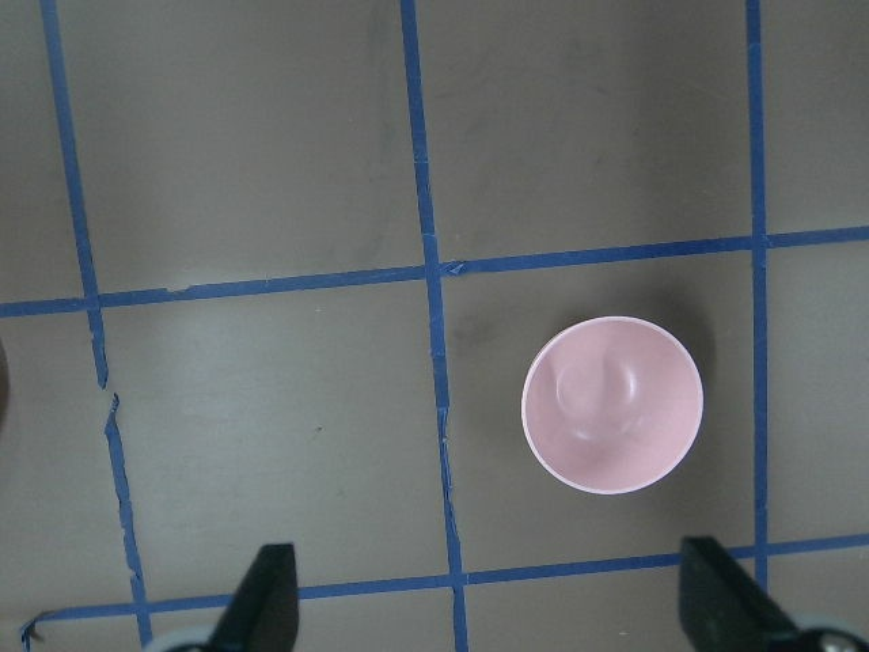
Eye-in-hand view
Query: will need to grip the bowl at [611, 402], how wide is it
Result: I'd put it at 12 centimetres.
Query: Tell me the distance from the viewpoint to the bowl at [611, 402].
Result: I'd estimate 47 centimetres.
